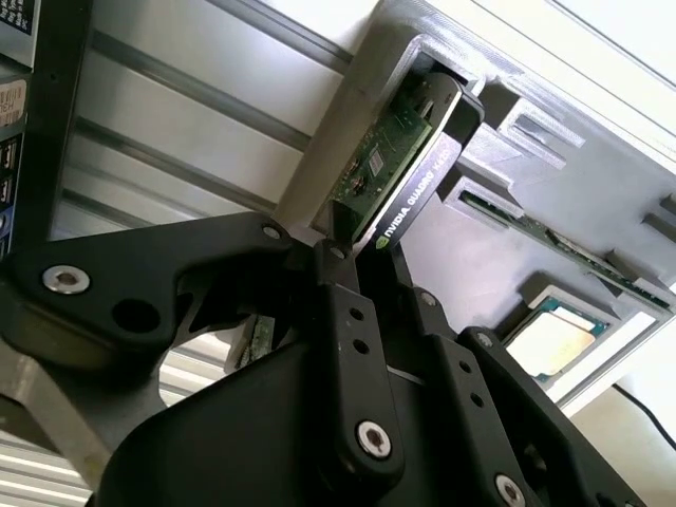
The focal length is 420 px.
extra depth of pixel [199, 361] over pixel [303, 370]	0.19m
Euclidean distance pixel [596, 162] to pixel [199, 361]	0.25m
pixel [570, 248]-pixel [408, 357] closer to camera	pixel [408, 357]
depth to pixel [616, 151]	0.19m
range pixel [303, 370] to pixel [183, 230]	0.04m
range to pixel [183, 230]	0.09m
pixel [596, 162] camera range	0.19m
